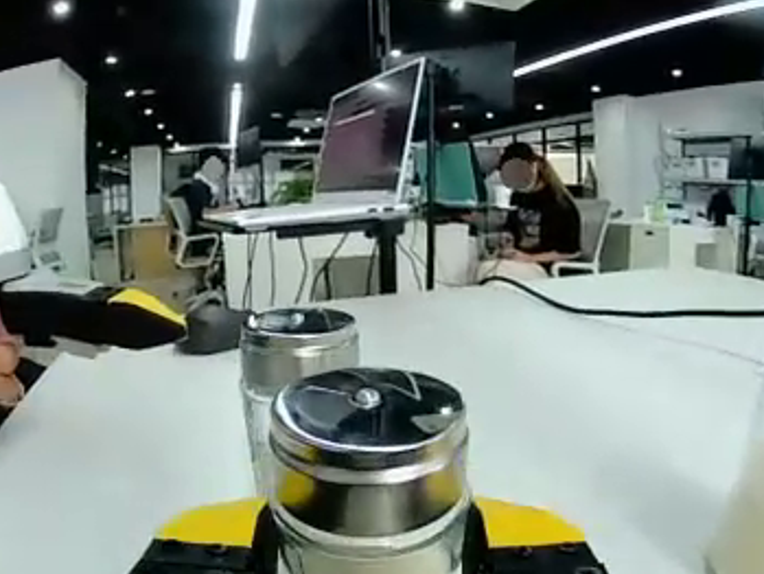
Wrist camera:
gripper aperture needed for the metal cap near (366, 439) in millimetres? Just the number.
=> 38
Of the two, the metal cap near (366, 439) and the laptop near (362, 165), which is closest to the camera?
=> metal cap
